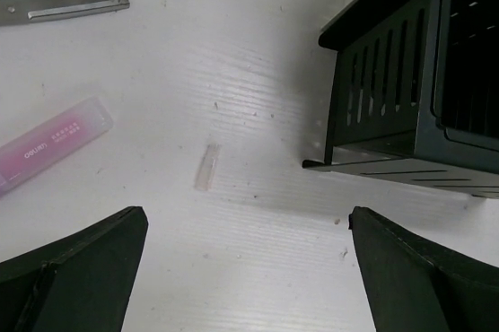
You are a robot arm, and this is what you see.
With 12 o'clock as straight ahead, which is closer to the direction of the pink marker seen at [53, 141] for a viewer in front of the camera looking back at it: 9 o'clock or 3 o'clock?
3 o'clock
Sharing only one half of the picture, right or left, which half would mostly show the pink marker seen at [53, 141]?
left
